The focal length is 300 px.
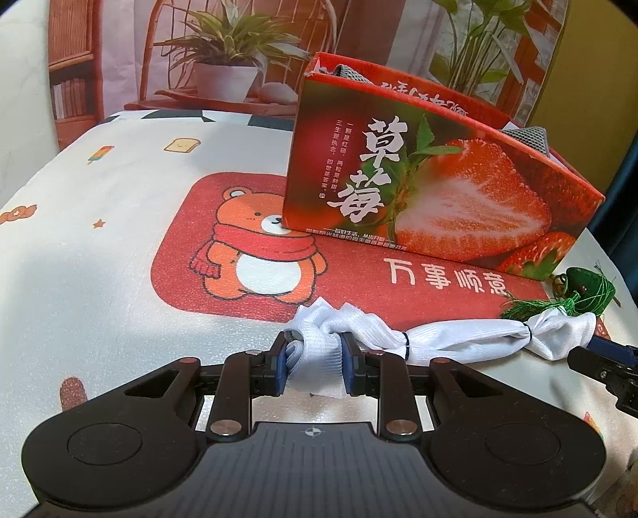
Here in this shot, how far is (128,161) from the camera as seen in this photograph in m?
0.29

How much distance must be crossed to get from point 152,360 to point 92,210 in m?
0.17

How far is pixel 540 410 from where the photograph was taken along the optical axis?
0.05 m

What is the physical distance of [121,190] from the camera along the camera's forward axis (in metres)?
0.25

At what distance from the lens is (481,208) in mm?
213

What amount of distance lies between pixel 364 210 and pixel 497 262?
0.15m

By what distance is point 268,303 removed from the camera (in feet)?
0.63

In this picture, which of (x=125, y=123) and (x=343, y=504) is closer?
(x=343, y=504)

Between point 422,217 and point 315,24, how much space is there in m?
0.49

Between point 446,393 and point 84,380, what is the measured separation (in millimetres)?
180

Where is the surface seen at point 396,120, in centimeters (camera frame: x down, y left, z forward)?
(-9.7, -5.4, 17.2)

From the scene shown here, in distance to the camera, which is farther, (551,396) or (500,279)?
(500,279)

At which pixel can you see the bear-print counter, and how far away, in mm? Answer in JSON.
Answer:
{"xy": [120, 279], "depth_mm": 179}

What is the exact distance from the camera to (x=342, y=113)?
17.3 centimetres

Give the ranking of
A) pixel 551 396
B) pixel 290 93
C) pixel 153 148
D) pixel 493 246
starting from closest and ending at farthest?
pixel 551 396
pixel 493 246
pixel 153 148
pixel 290 93

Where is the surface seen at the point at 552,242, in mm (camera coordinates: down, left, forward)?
(-26, -240, 229)

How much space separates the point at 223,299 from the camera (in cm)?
18.8

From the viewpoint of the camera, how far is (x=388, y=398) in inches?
2.82
